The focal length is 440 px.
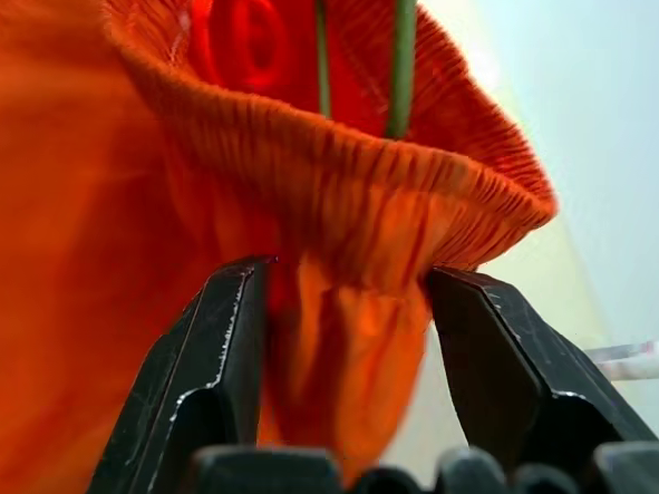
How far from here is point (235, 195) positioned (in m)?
0.100

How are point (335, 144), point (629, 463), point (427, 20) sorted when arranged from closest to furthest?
point (629, 463) → point (335, 144) → point (427, 20)

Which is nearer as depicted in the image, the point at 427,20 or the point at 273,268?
the point at 273,268

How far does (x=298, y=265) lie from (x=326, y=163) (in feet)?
0.078

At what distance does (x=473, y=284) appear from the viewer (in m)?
0.081

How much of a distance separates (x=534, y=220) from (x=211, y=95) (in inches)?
3.04

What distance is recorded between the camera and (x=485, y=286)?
3.13 inches

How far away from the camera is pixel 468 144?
0.149 m

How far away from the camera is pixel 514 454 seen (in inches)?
2.59

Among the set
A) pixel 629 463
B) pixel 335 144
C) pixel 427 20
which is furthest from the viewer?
pixel 427 20

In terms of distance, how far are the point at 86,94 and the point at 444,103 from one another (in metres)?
0.159

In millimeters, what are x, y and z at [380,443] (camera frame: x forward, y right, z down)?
(93, 11, 41)

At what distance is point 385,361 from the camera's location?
9.2 cm

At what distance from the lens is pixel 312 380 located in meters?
0.093

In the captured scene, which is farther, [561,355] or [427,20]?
[427,20]

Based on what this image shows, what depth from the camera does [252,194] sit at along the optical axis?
95 millimetres

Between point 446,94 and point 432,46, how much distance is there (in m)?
0.017

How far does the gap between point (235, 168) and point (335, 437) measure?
0.060m

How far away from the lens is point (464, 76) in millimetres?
151

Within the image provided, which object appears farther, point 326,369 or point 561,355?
point 326,369

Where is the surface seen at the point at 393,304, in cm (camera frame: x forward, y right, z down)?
(9.3, 1.3, 1.2)

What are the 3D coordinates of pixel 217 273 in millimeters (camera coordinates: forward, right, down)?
(80, -20, 5)

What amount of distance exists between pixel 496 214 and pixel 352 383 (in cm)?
4.7
